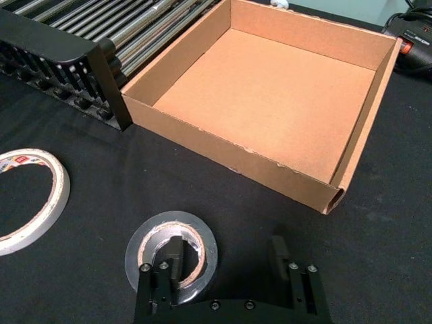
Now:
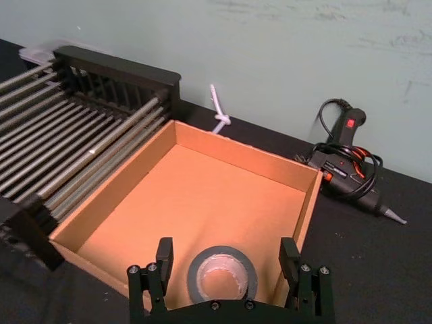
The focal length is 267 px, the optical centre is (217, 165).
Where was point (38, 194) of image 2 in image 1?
[109, 39]
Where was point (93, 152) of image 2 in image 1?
[156, 8]
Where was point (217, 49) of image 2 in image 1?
out of view
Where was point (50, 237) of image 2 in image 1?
[122, 91]
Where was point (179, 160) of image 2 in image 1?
[235, 43]
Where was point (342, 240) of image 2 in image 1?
[418, 113]
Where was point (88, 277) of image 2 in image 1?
[157, 137]
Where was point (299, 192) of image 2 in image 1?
[367, 72]
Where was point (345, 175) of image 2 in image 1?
[428, 44]
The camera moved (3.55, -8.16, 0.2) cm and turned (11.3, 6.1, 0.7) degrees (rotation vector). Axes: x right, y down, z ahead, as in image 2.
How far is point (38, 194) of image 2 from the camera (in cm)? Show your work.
Same point in image 1: (109, 39)
Lens distortion: small
Without the rotation = (109, 39) rotated by (-11.3, -6.1, -0.7) degrees = (82, 96)
Parallax in y = 96 - 194 = -98 px
Pixels from centre = 96 - 165 = -69 px
Depth = (focal length · move down - pixels from centre · move ahead) / parallax = (267 · (-8.16) - (-69) · 0.2) / (-98) = (-2178.72 - (-13.8)) / (-98) = -2164.92 / (-98) = 22.1 cm
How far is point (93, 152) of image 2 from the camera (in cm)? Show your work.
Same point in image 1: (156, 8)
Lens distortion: small
Without the rotation = (156, 8) rotated by (-11.3, -6.1, -0.7) degrees = (131, 70)
Parallax in y = 70 - 152 = -82 px
Pixels from centre = 70 - 165 = -95 px
Depth = (focal length · move down - pixels from centre · move ahead) / parallax = (267 · (-8.16) - (-95) · 0.2) / (-82) = (-2178.72 - (-19)) / (-82) = -2159.72 / (-82) = 26.3 cm
